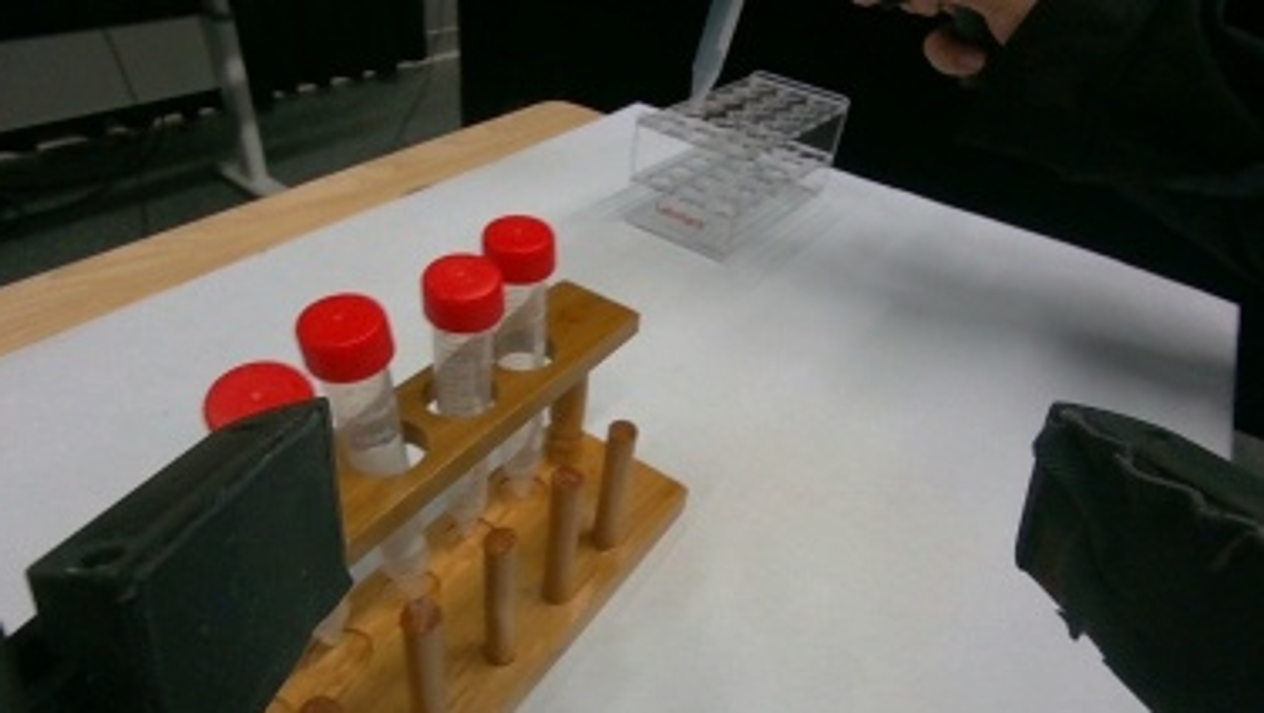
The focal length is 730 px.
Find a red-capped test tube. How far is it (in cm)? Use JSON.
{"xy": [462, 277], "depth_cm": 18.4}
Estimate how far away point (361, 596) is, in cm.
24.4
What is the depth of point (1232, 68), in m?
0.320
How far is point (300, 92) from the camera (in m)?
2.268
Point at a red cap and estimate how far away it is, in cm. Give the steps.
Location: (341, 327)
Edges: (305, 351), (388, 323)
Size in pixels = √((388 - 305)² + (351 - 323)²) = 88 px
Real size ≈ 1.9 cm
Distance = focal length × real size / size in pixels = 730 × 1.9 / 88 = 15.8 cm
